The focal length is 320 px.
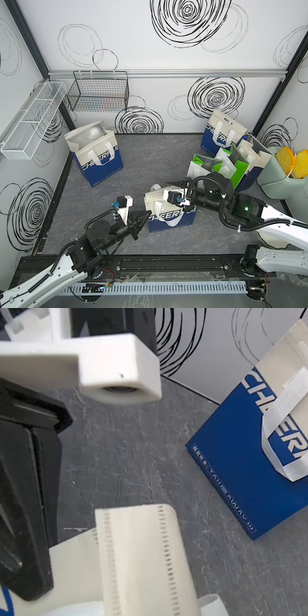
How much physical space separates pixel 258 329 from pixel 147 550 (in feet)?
2.024

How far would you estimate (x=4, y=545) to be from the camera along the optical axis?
0.638 ft

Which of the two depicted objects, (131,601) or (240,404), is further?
(240,404)

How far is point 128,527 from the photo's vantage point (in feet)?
0.502

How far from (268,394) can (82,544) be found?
350 mm

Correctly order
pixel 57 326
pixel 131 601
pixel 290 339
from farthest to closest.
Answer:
1. pixel 290 339
2. pixel 57 326
3. pixel 131 601

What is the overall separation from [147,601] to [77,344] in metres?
0.108

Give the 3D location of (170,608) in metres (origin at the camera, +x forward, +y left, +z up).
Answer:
(0.136, -0.007, -0.057)

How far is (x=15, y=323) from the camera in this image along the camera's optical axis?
185 mm

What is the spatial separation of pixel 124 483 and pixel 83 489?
5.6 cm

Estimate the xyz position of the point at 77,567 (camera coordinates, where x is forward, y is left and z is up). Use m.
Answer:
(0.173, 0.034, -0.048)

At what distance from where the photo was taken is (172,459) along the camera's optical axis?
0.556 meters

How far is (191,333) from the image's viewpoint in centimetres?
67.2

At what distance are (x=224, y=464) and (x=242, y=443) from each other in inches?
2.08

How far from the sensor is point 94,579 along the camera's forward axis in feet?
0.539

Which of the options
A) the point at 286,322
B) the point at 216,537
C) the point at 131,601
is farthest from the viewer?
the point at 286,322

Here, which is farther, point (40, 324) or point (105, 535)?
point (40, 324)

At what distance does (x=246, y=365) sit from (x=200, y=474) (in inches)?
11.50

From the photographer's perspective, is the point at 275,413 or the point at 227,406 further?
the point at 227,406

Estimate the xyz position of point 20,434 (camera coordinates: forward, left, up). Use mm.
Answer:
(186, 60, 11)

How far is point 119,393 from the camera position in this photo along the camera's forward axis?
17.0 cm

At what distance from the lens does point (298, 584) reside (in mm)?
532

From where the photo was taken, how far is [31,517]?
179 mm
